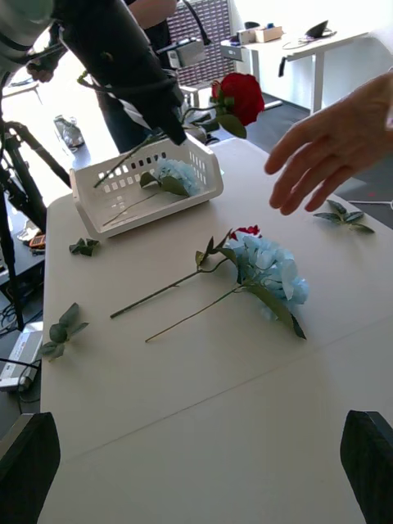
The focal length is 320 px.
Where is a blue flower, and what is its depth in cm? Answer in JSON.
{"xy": [187, 175], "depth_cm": 87.6}
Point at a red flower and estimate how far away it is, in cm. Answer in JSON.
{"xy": [249, 101], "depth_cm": 51.2}
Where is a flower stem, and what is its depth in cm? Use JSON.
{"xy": [237, 288], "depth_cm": 59.2}
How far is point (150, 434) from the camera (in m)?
0.441
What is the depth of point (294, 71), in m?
3.230
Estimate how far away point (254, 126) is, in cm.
327.7
